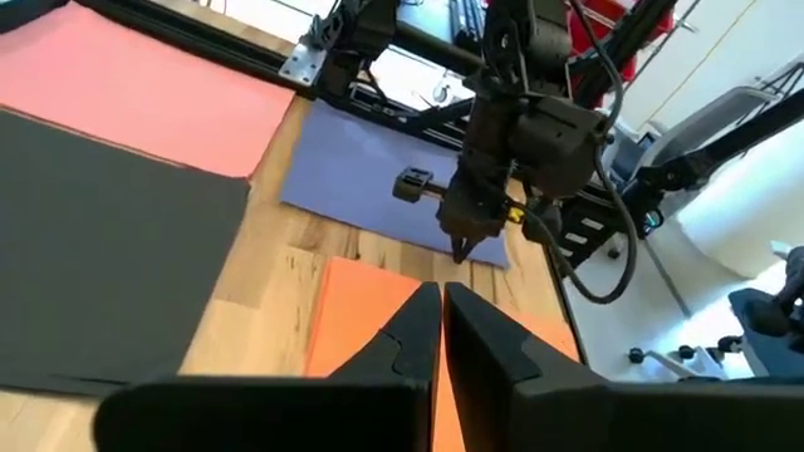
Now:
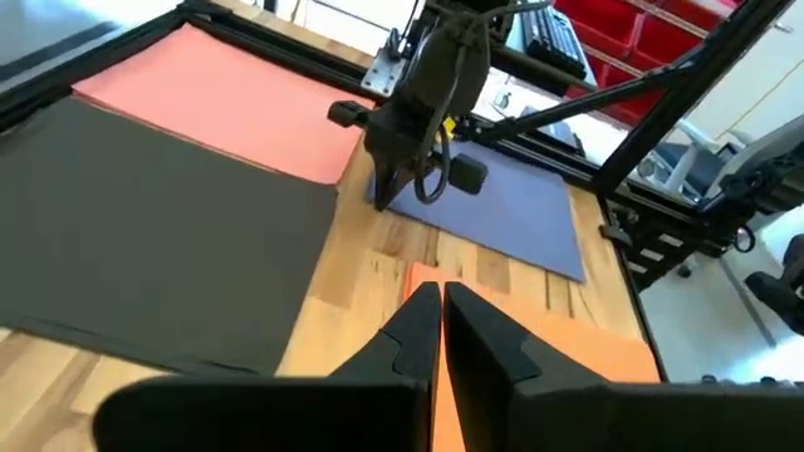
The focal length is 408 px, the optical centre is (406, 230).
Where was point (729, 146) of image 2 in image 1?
[648, 135]
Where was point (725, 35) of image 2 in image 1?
[628, 28]
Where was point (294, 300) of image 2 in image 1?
[196, 303]
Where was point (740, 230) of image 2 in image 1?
[653, 212]
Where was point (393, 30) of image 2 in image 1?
[316, 17]
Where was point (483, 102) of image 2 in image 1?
[411, 93]
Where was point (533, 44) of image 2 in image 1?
[460, 35]
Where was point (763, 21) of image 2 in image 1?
[657, 18]
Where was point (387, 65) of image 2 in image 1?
[309, 54]
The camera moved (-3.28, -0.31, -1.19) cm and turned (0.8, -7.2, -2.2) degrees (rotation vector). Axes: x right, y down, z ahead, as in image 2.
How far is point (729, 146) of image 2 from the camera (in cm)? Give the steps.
Match in image 1: (648, 135)
Lens distortion: small
With the camera's turn undone = (648, 135) rotated by (-0.8, 7.2, 2.2) degrees = (726, 144)
Disparity in x = 726 - 729 = -3 px, too small to triangulate
Depth ≈ 199.4 cm
